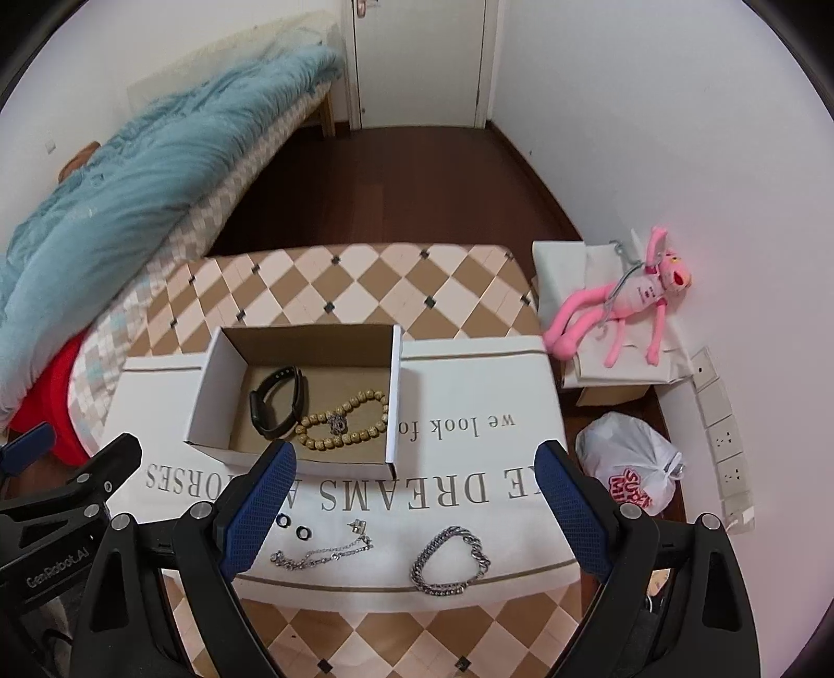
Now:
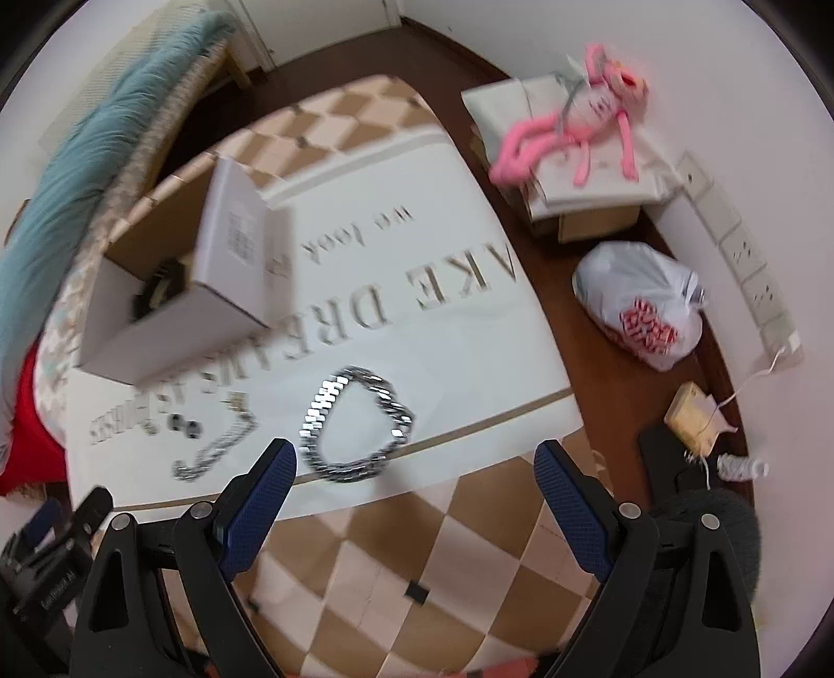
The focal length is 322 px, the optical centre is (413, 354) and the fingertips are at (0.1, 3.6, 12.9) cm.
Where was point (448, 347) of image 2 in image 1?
[520, 525]
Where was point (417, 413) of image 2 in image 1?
[492, 561]
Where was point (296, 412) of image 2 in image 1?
[409, 546]
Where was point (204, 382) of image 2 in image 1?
[322, 499]
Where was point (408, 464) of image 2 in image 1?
[479, 589]
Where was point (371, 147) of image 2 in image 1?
[490, 341]
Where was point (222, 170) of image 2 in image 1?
[396, 343]
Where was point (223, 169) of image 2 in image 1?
[397, 342]
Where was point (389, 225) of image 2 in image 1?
[497, 426]
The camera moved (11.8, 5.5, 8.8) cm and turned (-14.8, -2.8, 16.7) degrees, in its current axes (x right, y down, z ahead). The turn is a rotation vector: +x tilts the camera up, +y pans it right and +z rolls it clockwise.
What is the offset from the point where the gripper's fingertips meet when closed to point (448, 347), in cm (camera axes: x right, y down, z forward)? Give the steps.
In image 1: (520, 525)
Lens distortion: too large to triangulate
Depth ≈ 18.2 cm
Right of the camera = (x - centre x) · depth / focal length = (448 - 413) · 18.2 / 322 = 2.0 cm
Down from the camera = (y - centre y) · depth / focal length = (347 - 354) · 18.2 / 322 = -0.4 cm
Offset = (right, down, depth) - fingertips = (2.0, -0.4, 18.2) - (0.1, 3.6, 12.9) = (1.9, -4.0, 5.3) cm
Would closing now pinch that exact spot? no
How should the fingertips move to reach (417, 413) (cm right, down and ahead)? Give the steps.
In image 1: (492, 561)
Lens distortion: too large to triangulate
Depth ≈ 17.5 cm
Right of the camera = (x - centre x) · depth / focal length = (417 - 413) · 17.5 / 322 = 0.2 cm
Down from the camera = (y - centre y) · depth / focal length = (413 - 354) · 17.5 / 322 = 3.2 cm
Offset = (right, down, depth) - fingertips = (0.2, 3.2, 17.5) - (0.1, 3.6, 12.9) = (0.1, -0.4, 4.6) cm
Would closing now pinch that exact spot? no
